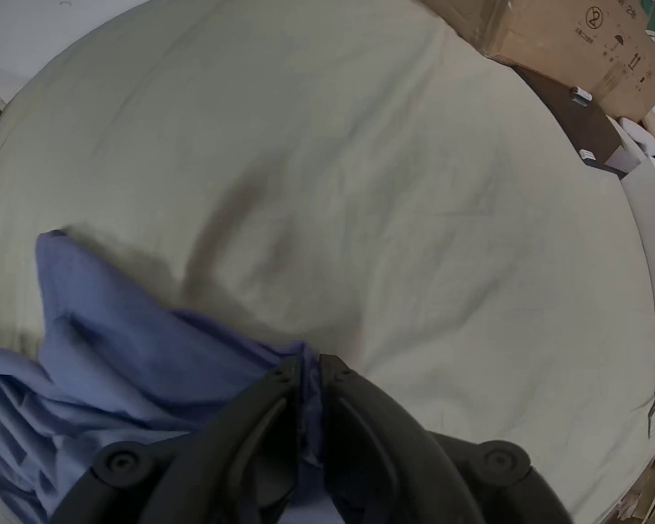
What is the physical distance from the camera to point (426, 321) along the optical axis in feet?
0.399

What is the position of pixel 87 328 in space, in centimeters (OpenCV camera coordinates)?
(-15.0, 4.4, 11.0)

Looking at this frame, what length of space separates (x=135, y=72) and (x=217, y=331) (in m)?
0.312

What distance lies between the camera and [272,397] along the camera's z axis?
76 millimetres

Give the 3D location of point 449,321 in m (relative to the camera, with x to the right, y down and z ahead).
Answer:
(0.063, 0.031, 0.122)

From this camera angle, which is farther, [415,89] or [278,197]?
[415,89]

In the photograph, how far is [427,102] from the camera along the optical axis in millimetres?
166

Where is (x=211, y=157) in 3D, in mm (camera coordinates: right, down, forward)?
(-74, -67, 145)

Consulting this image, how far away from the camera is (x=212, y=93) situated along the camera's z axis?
0.539 feet

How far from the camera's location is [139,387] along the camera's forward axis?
10.7cm

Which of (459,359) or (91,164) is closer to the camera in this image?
(459,359)

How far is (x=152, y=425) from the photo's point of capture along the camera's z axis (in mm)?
100

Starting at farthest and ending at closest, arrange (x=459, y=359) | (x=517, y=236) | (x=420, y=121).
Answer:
1. (x=420, y=121)
2. (x=517, y=236)
3. (x=459, y=359)

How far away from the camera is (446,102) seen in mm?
168

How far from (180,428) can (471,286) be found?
17.5 cm

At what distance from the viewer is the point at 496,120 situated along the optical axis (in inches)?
6.58

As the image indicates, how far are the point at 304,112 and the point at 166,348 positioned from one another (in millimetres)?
170

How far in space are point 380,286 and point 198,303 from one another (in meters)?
0.093

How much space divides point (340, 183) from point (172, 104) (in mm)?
164

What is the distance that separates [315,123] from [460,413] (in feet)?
0.632

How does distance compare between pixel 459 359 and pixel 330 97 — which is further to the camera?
pixel 330 97

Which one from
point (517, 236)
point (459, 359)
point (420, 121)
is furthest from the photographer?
point (420, 121)

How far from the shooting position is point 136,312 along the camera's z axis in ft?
0.373
